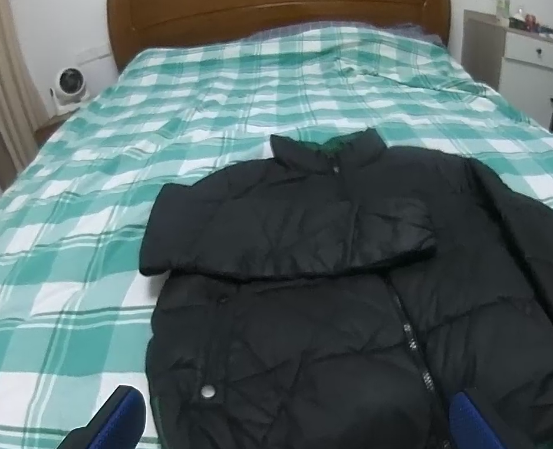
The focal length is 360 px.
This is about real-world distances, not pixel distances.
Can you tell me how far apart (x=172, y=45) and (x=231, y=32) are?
0.30m

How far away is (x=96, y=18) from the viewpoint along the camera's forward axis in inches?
63.55

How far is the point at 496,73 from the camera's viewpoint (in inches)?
62.74

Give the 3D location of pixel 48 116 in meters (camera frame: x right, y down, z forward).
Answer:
(-1.426, -0.742, 1.930)

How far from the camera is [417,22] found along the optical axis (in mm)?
1586

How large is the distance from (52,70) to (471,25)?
7.900ft

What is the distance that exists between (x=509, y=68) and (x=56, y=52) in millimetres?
2437

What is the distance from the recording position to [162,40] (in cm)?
164.5

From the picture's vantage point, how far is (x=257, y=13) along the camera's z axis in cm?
158.3

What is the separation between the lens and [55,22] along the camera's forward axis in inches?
62.58

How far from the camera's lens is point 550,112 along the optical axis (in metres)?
1.47

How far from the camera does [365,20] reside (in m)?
1.59

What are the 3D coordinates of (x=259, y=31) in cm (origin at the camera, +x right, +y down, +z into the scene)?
(-9.4, -95.9, 163.2)

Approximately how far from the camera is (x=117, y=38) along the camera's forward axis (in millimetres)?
1631

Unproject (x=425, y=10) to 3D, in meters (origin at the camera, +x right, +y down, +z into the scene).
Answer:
(0.733, -1.140, 1.551)

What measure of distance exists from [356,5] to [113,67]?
51.78 inches

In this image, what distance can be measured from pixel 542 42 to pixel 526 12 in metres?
0.41
